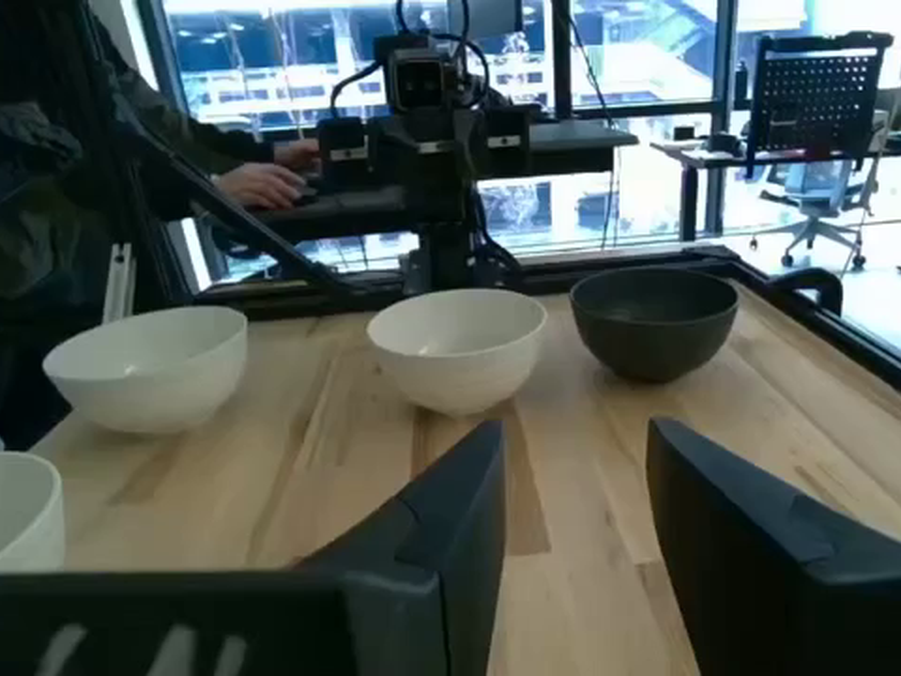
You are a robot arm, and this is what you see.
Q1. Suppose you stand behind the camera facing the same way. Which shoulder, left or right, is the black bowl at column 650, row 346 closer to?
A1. right

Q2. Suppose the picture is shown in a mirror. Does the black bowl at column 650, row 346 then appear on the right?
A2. no

